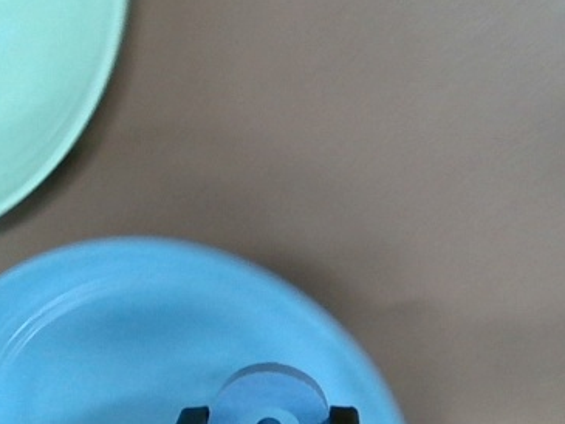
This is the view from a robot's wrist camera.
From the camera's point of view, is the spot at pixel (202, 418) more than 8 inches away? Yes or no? No.
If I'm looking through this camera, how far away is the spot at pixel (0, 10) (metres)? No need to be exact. 0.24
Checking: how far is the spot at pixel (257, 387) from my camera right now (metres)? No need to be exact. 0.15
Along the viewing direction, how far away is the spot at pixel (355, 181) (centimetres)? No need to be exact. 22
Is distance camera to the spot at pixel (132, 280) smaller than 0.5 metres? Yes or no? Yes.
